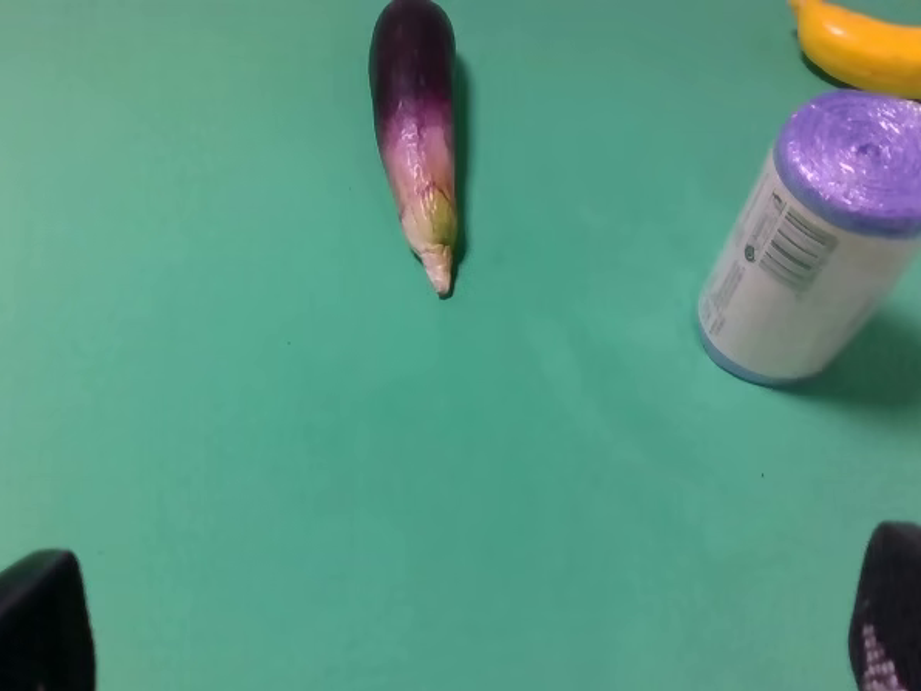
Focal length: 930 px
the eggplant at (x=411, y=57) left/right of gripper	left
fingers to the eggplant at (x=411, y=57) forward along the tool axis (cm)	37.3
